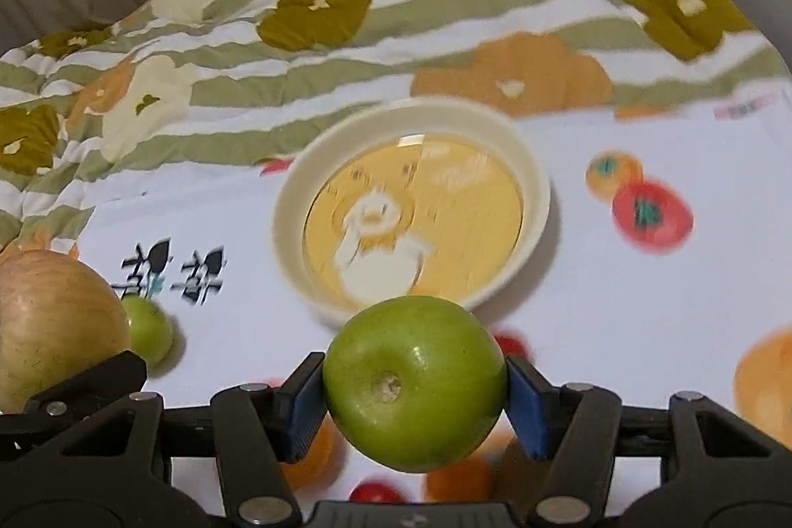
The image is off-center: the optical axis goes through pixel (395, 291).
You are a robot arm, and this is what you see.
Q1. where is the green apple relative to the camera? answer as x, y, z in mm, using x right, y down, z forward.
A1. (1, 32, 114)

